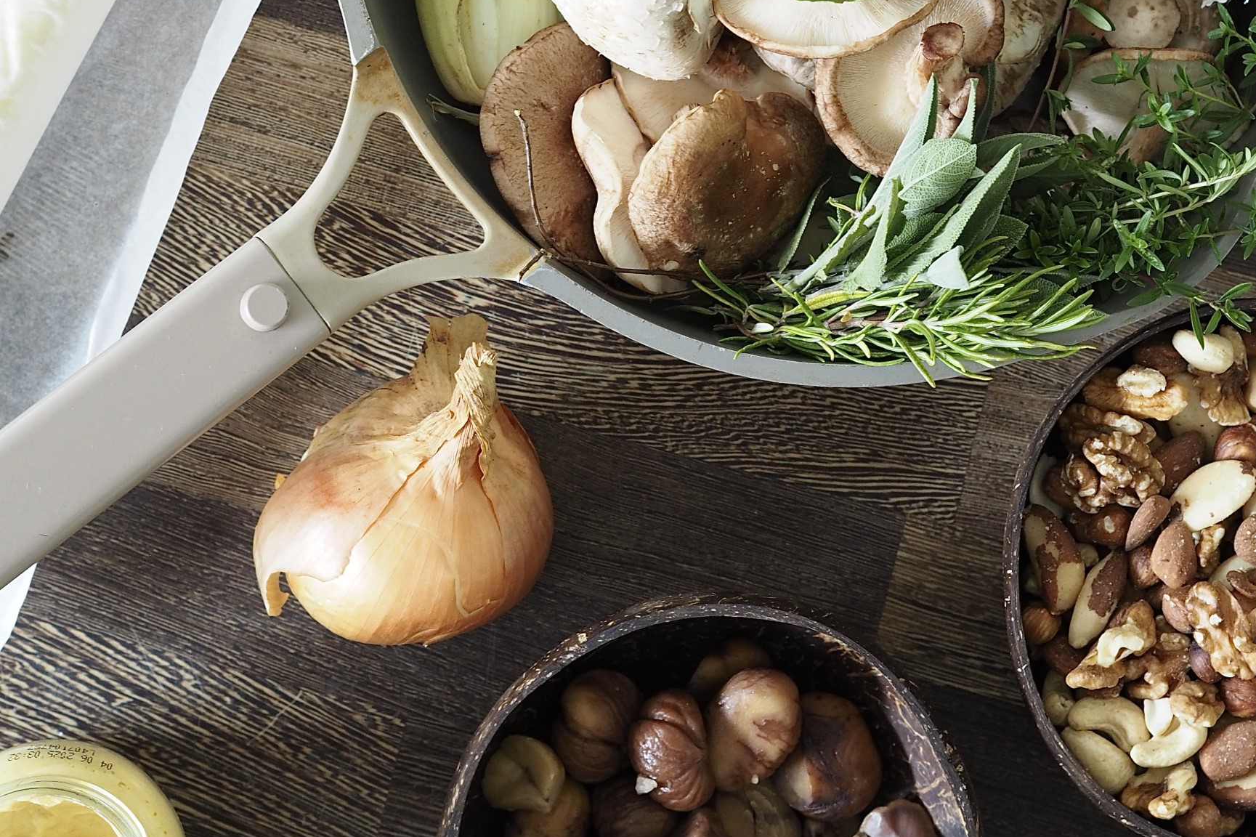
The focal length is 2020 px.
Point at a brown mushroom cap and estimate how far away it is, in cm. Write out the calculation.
Position in the image: (543, 137)
Endpoints: (535, 33), (553, 248)
Apparent span = √((553 − 535)² + (248 − 33)²) = 216 px
Real span ≈ 5.4 cm
Depth = focal length × real span / apparent span = 2020 × 5.4 / 216 = 50.5 cm
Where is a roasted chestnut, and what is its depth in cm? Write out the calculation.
Position in the image: (830, 761)
Endpoints: (828, 817), (834, 695)
Apparent span = √((834 − 828)² + (817 − 695)²) = 122 px
Real span ≈ 3.2 cm
Depth = focal length × real span / apparent span = 2020 × 3.2 / 122 = 53.0 cm
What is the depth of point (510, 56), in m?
0.507
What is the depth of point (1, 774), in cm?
53.1
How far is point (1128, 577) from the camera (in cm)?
53.5
